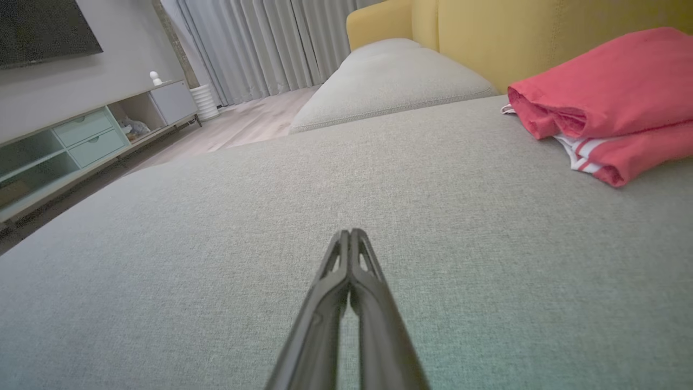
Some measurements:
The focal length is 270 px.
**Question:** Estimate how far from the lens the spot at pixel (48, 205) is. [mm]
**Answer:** 1712 mm from the camera.

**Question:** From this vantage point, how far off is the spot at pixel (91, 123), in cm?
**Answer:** It's roughly 179.5 cm from the lens.

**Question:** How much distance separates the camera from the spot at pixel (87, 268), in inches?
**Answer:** 10.5 in.

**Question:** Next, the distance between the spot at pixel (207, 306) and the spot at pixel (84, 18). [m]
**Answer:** 3.188 m or so.

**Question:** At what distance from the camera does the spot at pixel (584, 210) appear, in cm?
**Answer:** Maybe 17.8 cm.

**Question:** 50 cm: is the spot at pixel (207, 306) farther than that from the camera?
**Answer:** No

